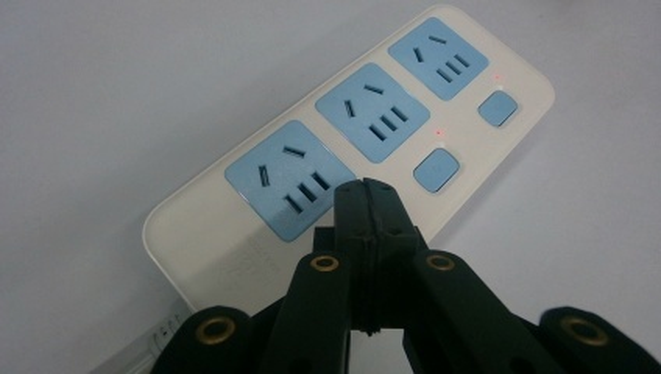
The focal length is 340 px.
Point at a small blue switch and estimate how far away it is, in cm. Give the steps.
Location: (437, 169)
Endpoints: (425, 158), (446, 179)
Span in pixels = sqrt((446 - 425)^2 + (179 - 158)^2) = 30 px
Actual span: about 1.1 cm
Depth = focal length * actual span / span in pixels = 340 * 1.1 / 30 = 12.5 cm
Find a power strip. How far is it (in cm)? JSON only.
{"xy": [413, 122], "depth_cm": 13.0}
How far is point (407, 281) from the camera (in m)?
0.077
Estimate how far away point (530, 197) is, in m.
0.158
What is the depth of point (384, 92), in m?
0.133
